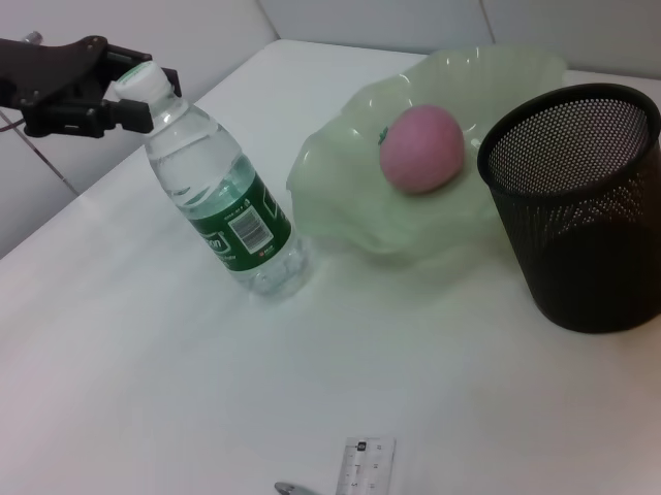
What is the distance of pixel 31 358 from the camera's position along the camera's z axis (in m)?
0.578

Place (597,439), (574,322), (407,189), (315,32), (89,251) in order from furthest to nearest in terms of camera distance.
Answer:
(315,32) → (89,251) → (407,189) → (574,322) → (597,439)

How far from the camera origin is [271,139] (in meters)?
0.674

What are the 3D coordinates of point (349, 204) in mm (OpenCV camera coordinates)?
(10, -35, 496)

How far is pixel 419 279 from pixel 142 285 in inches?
11.22

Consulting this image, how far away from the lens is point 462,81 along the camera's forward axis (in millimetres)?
503

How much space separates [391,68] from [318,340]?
1.165 feet

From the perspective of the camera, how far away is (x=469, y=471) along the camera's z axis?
0.315 m

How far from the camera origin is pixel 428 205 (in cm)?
47.0

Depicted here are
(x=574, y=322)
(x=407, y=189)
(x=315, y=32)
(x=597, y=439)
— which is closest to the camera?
(x=597, y=439)

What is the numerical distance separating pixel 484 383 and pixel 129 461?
24.6cm

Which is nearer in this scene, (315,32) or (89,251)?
(89,251)

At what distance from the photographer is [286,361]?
0.427 metres

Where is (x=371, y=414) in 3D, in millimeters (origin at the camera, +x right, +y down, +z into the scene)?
(20, 96, 365)

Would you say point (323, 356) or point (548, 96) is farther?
point (323, 356)

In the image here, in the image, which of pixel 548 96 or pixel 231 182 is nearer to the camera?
pixel 548 96

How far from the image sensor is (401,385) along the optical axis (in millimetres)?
370

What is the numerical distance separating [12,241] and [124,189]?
7.82 inches

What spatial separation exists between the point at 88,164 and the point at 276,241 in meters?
0.512

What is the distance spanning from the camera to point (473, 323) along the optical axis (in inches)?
14.91

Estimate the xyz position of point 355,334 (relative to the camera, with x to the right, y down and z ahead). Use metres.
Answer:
(0.012, 0.057, 0.415)

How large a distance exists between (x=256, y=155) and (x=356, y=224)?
228mm

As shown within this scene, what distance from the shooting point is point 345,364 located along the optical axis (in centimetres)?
40.1
